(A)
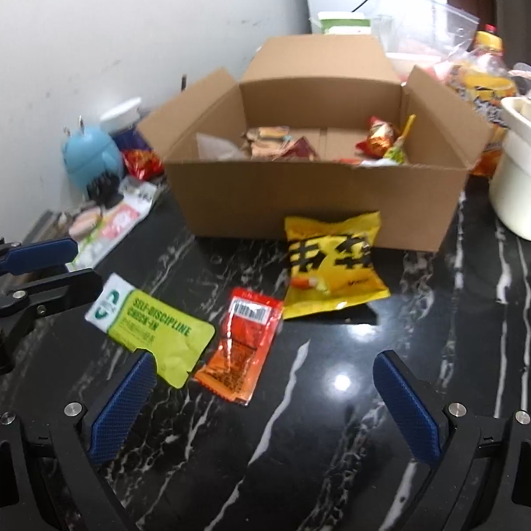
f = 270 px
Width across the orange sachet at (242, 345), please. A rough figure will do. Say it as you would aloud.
Thirty-four millimetres
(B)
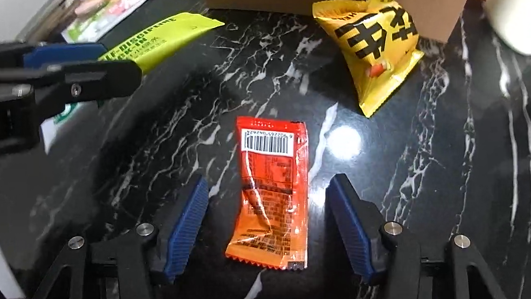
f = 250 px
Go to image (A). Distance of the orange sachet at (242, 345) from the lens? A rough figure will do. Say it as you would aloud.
One hundred seventy-six millimetres
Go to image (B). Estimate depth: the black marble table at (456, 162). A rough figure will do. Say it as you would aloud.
One hundred twenty-five millimetres
